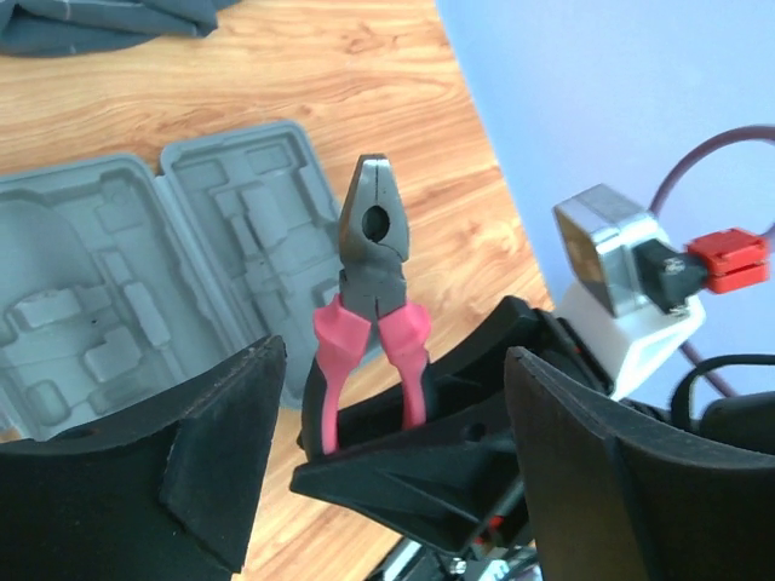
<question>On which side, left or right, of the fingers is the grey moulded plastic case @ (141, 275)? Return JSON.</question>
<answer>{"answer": "left"}</answer>
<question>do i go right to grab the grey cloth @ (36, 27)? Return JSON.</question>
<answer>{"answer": false}</answer>
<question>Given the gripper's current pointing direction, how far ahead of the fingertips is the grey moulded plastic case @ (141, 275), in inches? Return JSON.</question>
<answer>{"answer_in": 4.6}</answer>
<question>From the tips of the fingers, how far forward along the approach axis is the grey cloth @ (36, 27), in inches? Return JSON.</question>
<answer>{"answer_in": 8.2}</answer>
